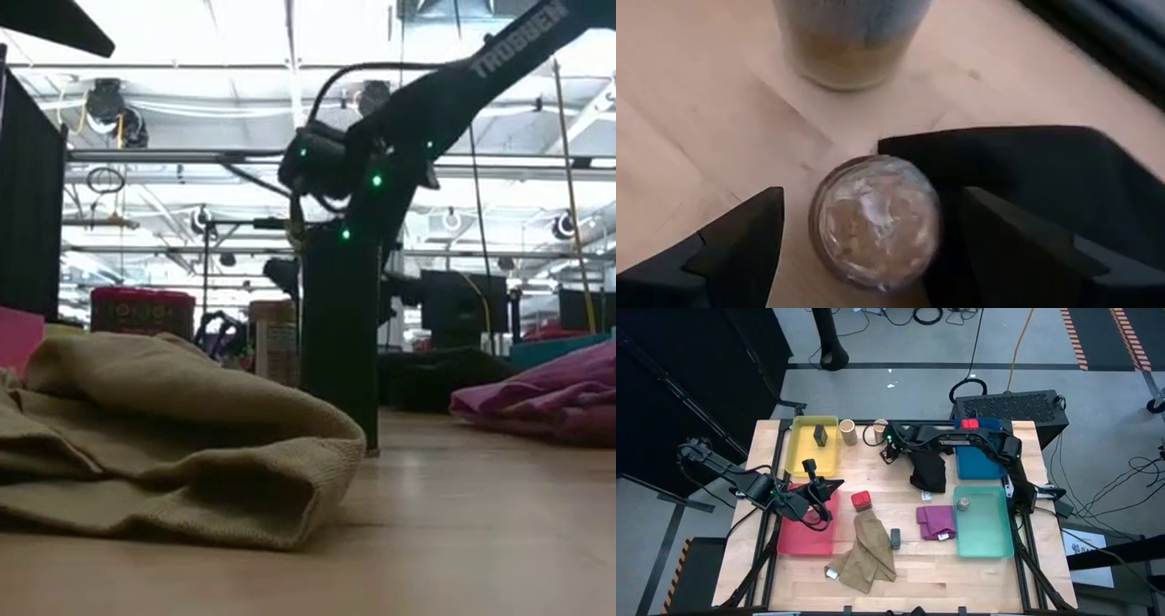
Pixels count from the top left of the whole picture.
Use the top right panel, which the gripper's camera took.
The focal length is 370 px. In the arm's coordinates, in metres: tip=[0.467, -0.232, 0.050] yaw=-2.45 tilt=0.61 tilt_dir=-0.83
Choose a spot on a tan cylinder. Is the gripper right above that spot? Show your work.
Tan cylinder: at (852, 5)
Going straight down, the gripper lands at: (867, 210)
Offset right in the picture: about -0.006 m
Offset up in the picture: about 0.049 m
Picture right, in the arm's axes = (cos(yaw), sin(yaw)) = (cos(-2.45), sin(-2.45)) = (-0.770, -0.638)
Picture up, in the arm's axes = (-sin(yaw), cos(yaw)) = (0.638, -0.770)
Move = offset right * picture right + offset up * picture up = -0.006 * (-0.770, -0.638) + 0.049 * (0.638, -0.770) = (0.036, -0.034) m
Goal = tip + move = (0.467, -0.232) + (0.036, -0.034) = (0.503, -0.266) m
Distance to move = sqrt(0.036^2 + (-0.034)^2) = 0.050 m
Lined up (within 0.02 m)? 0.050 >= 0.02, so no
